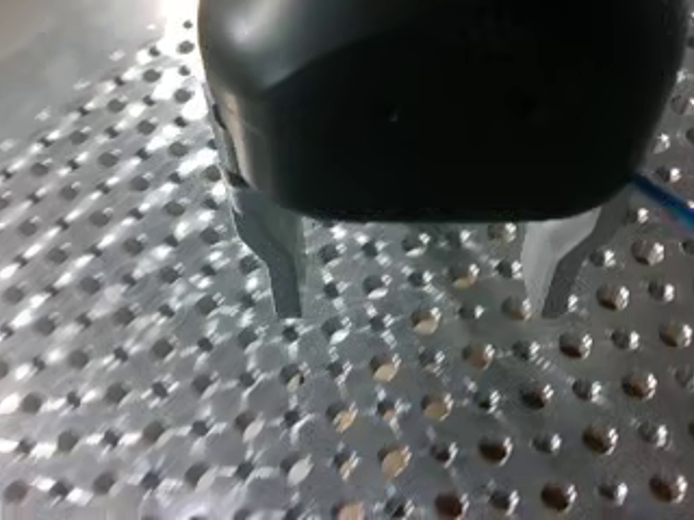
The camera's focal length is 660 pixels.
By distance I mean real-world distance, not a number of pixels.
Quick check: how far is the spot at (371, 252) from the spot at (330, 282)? about 17 millimetres
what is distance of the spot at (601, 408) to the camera about 179 millimetres
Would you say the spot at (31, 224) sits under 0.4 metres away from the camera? yes
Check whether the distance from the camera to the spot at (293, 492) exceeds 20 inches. no
